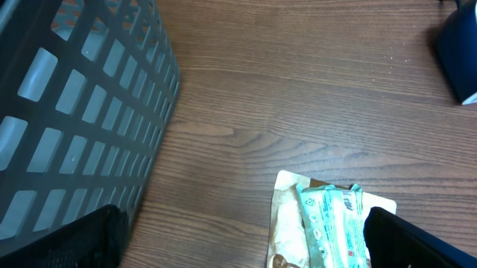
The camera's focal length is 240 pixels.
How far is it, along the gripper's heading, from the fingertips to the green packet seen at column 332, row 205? 14.9 cm.
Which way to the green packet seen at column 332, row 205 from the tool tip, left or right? Right.
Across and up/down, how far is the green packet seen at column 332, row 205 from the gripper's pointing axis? Right 10.9 cm; down 12.8 cm.
